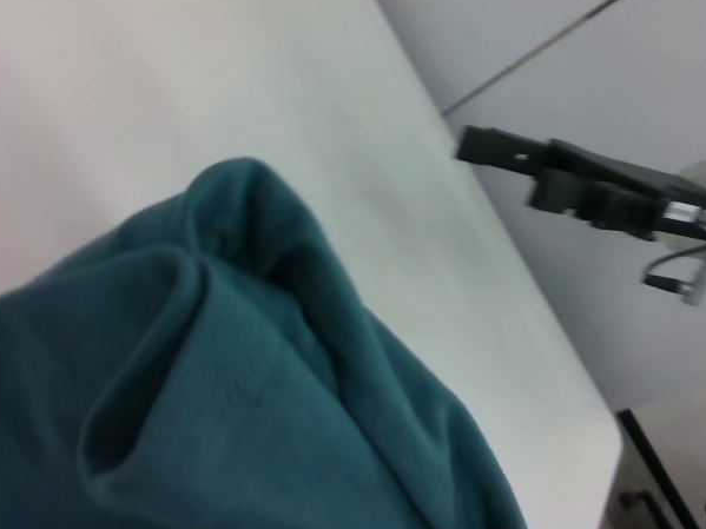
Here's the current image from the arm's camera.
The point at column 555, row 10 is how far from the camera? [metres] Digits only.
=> 0.713
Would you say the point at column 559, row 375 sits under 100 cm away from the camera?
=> yes
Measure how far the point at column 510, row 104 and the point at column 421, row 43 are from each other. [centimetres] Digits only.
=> 12.1
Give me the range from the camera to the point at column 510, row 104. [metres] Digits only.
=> 0.758
